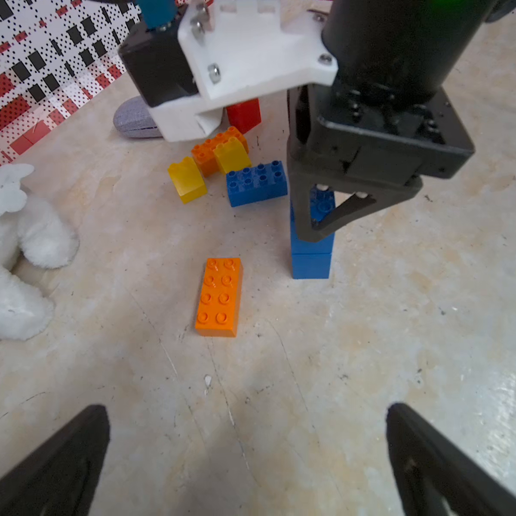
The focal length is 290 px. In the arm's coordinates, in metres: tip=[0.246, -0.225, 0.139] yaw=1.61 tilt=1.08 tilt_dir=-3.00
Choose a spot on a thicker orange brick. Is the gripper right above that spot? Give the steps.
Thicker orange brick: pixel (215, 148)
Where the gripper would land: (279, 444)
Error right in the image ~ -0.051 m
Error up in the image ~ 0.267 m
Image right, in the arm's axes = (cos(yaw), sin(yaw)) = (cos(1.61), sin(1.61)) = (-0.039, 0.999)
Image up, in the arm's axes = (-sin(yaw), cos(yaw)) = (-0.999, -0.039)
Move = error right * image right + error up * image up = -0.051 * (-0.039, 0.999) + 0.267 * (-0.999, -0.039) = (-0.265, -0.061) m
New position = tip + move = (0.246, -0.225) + (-0.265, -0.061) = (-0.019, -0.286) m
Length of the move = sqrt((-0.265)**2 + (-0.061)**2) = 0.272 m
Lined up (within 0.02 m)? 0.272 >= 0.02, so no
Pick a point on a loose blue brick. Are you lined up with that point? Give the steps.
Loose blue brick: pixel (257, 182)
Where the gripper would land: (279, 444)
Error right in the image ~ -0.005 m
Error up in the image ~ 0.220 m
Image right, in the arm's axes = (cos(yaw), sin(yaw)) = (cos(1.61), sin(1.61)) = (-0.039, 0.999)
Image up, in the arm's axes = (-sin(yaw), cos(yaw)) = (-0.999, -0.039)
Move = error right * image right + error up * image up = -0.005 * (-0.039, 0.999) + 0.220 * (-0.999, -0.039) = (-0.220, -0.014) m
New position = tip + move = (0.246, -0.225) + (-0.220, -0.014) = (0.026, -0.239) m
Length of the move = sqrt((-0.220)**2 + (-0.014)**2) = 0.220 m
Lined up (within 0.02 m)? 0.220 >= 0.02, so no
